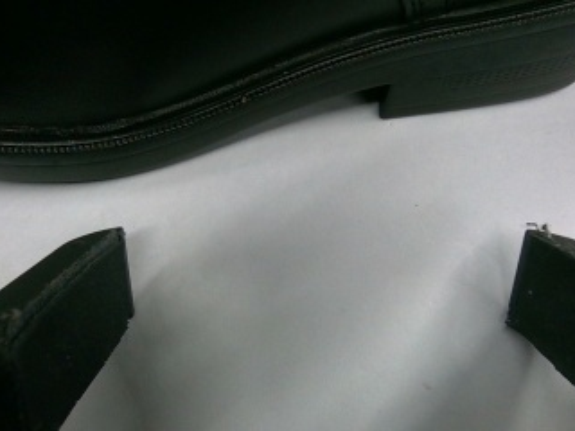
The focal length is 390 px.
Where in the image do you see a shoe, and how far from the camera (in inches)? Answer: <265, 81>, 4.1 inches
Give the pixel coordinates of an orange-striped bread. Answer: Not visible
